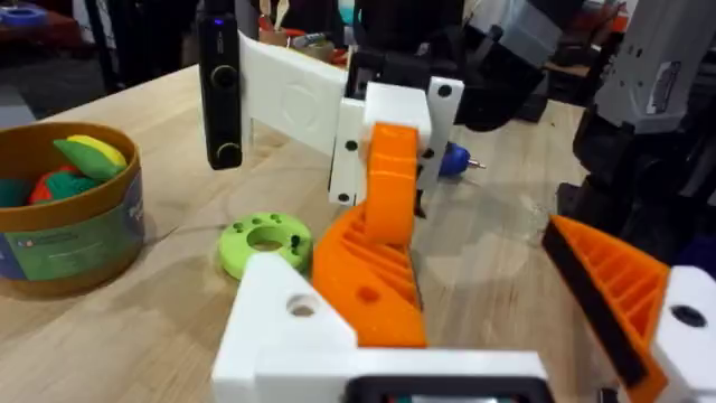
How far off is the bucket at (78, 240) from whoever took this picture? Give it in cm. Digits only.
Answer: 29.1
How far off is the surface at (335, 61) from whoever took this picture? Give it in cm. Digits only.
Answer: 89.1
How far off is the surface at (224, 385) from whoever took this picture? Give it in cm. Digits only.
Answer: 9.1
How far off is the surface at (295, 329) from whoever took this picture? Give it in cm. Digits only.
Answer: 10.2
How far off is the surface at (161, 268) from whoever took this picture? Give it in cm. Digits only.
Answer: 36.3
